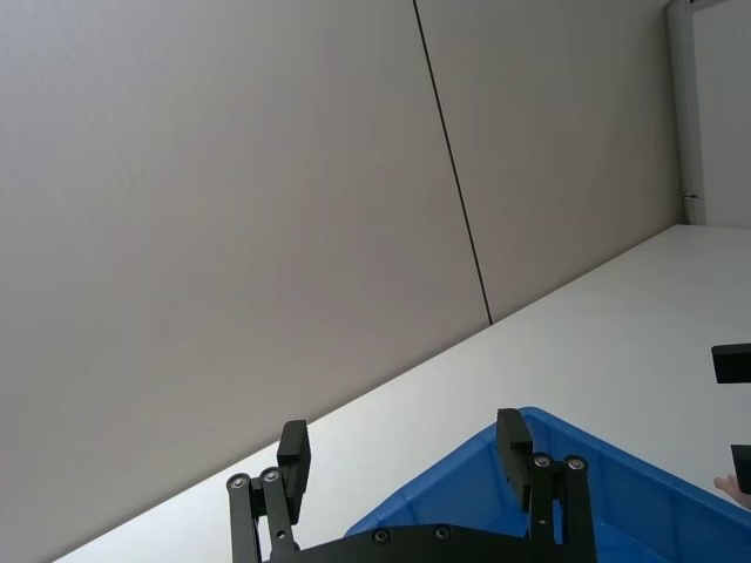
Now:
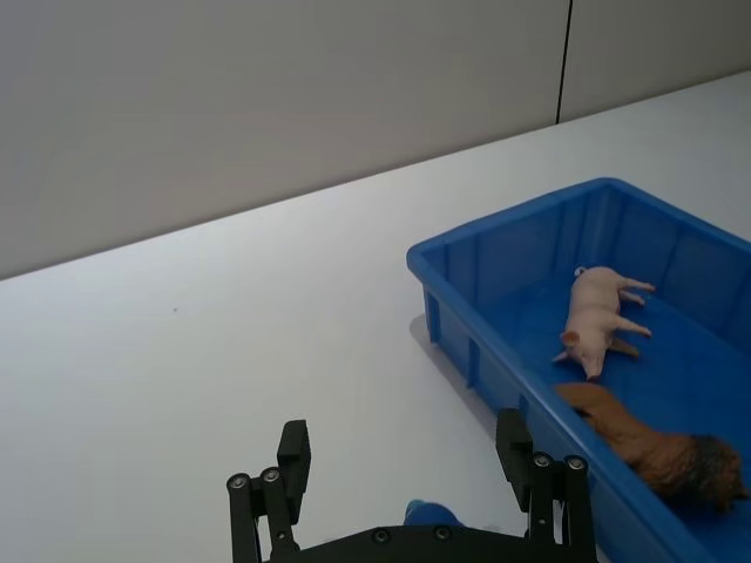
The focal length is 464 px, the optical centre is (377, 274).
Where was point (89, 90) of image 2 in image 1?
[39, 411]
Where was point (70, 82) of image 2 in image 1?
[20, 408]
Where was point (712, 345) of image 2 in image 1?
out of view
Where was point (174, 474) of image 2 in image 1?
out of view
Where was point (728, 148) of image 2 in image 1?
[643, 324]
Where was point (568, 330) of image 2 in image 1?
out of view
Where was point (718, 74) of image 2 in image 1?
[619, 248]
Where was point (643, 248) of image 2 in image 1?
hidden
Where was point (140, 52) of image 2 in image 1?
[87, 366]
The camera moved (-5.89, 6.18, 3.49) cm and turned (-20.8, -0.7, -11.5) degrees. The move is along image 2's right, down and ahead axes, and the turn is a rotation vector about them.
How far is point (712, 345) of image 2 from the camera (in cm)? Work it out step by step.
Match in image 1: out of view, so can't triangulate
Depth by eye: about 28.9 cm
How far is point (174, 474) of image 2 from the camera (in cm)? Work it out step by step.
Match in image 1: out of view, so can't triangulate
Depth by eye: about 26.0 cm
